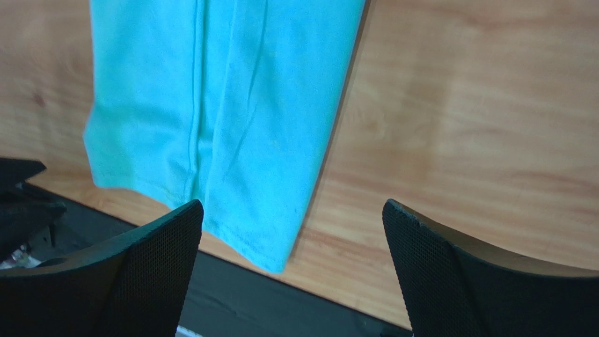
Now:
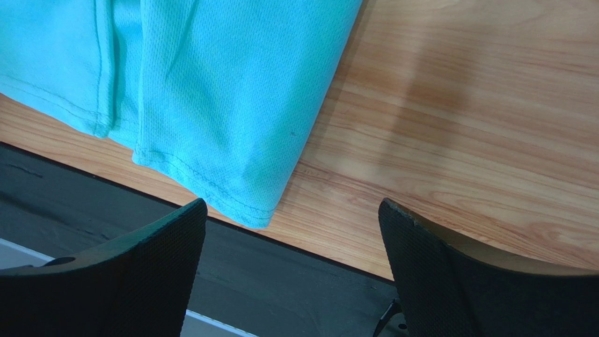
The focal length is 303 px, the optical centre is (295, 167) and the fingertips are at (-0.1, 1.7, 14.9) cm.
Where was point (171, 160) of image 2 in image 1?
[221, 227]
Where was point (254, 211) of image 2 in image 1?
[273, 260]
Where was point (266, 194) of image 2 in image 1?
[281, 249]
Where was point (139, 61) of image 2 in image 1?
[210, 167]
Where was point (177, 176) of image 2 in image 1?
[224, 237]
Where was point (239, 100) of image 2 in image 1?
[266, 191]
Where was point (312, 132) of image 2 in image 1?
[309, 208]
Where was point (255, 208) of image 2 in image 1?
[273, 259]
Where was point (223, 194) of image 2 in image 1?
[253, 249]
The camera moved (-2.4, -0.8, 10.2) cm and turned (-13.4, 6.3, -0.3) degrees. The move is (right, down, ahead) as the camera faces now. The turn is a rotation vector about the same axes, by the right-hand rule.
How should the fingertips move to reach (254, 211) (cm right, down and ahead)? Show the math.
Same point in image 1: (273, 260)
Lens distortion: small
Without the rotation = (273, 260) rotated by (13.4, -6.3, 0.3) degrees = (240, 187)
Disparity in y = 187 - 211 = -24 px
Pixels from centre = 187 - 167 = 20 px
Depth = (focal length * move down - pixels from centre * move ahead) / disparity = (303 * (-0.8) - 20 * 10.2) / (-24) = (-242.4 - 204) / (-24) = -446.4 / (-24) = 18.6 cm
Right of the camera = (x - centre x) * depth / focal length = (254 - 295) * 18.6 / 303 = -2.5 cm
Down from the camera = (y - centre y) * depth / focal length = (211 - 167) * 18.6 / 303 = 2.7 cm
Offset = (right, down, depth) - fingertips = (-2.5, 2.7, 18.6) - (-0.1, 1.7, 14.9) = (-2.4, 1.0, 3.7) cm
Would the fingertips close on that exact spot? no
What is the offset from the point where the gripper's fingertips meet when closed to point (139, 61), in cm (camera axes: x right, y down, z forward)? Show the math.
Same point in image 1: (210, 167)
Lens distortion: small
Without the rotation = (210, 167) rotated by (13.4, -6.3, 0.3) degrees = (170, 93)
Disparity in y = 93 - 61 = 32 px
Pixels from centre = 93 - 167 = -74 px
Depth = (focal length * move down - pixels from centre * move ahead) / disparity = (303 * (-0.8) - (-74) * 10.2) / 32 = (-242.4 - (-754.8)) / 32 = 512.4 / 32 = 16.0 cm
Right of the camera = (x - centre x) * depth / focal length = (139 - 295) * 16.0 / 303 = -8.2 cm
Down from the camera = (y - centre y) * depth / focal length = (61 - 167) * 16.0 / 303 = -5.6 cm
Offset = (right, down, depth) - fingertips = (-8.2, -5.6, 16.0) - (-0.1, 1.7, 14.9) = (-8.1, -7.3, 1.1) cm
Would the fingertips close on that exact spot? no
